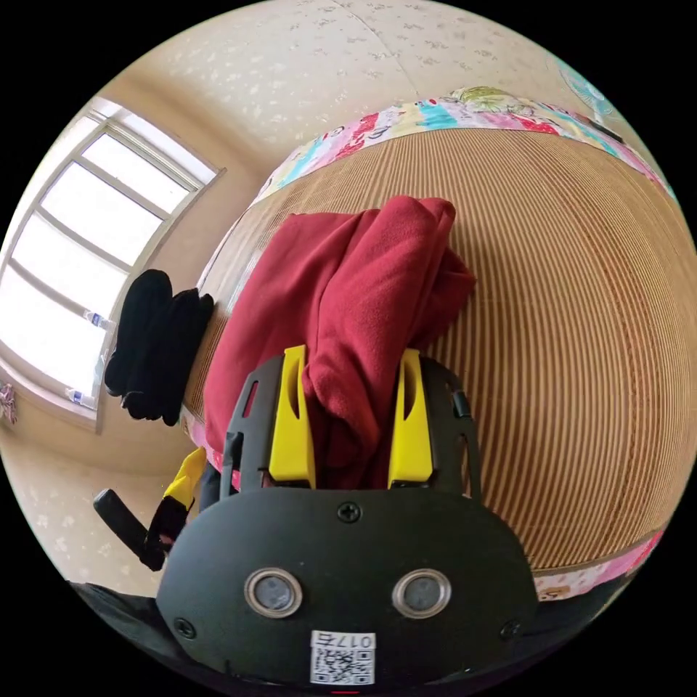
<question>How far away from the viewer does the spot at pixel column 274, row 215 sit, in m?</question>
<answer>0.514 meters</answer>
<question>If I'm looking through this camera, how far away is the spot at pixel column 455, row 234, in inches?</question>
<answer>7.8 inches</answer>
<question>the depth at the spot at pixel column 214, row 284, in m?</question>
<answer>0.566 meters</answer>
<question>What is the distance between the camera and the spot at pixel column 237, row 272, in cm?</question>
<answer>48.4 centimeters</answer>
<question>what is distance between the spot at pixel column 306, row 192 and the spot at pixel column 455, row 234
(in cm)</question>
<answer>49.4 centimeters</answer>
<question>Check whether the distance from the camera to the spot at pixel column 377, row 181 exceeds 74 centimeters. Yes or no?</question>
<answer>no</answer>
